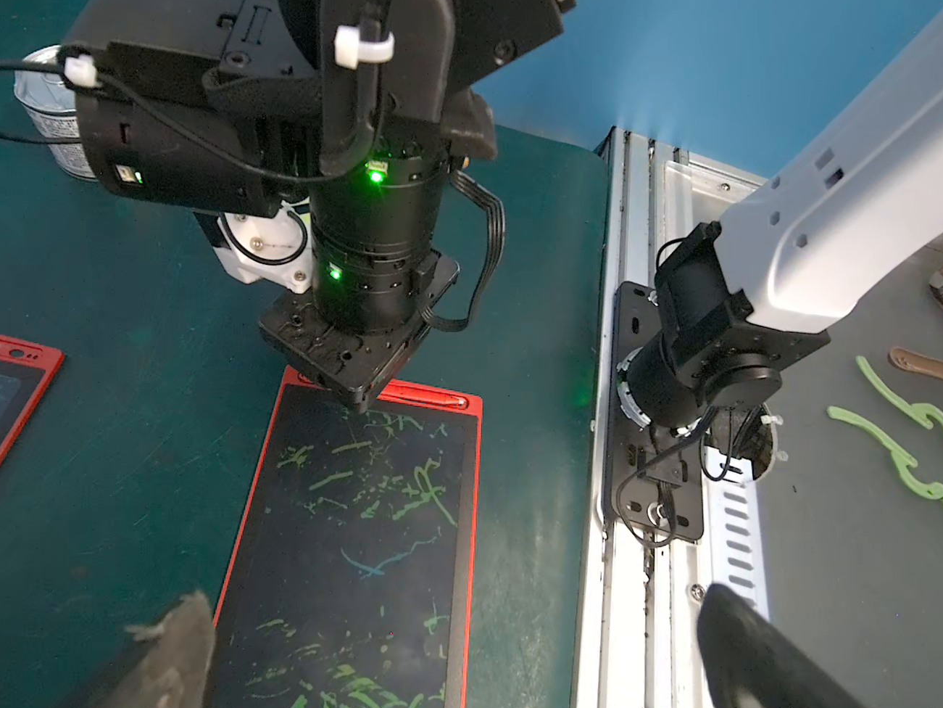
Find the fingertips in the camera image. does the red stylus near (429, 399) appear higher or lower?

higher

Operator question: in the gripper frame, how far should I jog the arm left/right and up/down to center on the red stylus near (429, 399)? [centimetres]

1.8 to the left, 11.7 down

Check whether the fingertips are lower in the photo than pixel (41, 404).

yes

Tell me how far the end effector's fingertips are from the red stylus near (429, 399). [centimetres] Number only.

25.6

